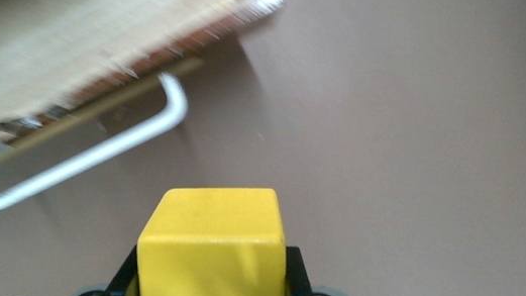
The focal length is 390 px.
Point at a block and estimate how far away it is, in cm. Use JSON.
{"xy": [212, 242], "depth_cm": 12.8}
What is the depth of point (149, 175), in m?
0.41
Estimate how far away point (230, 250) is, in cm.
12.8
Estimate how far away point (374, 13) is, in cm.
40.6
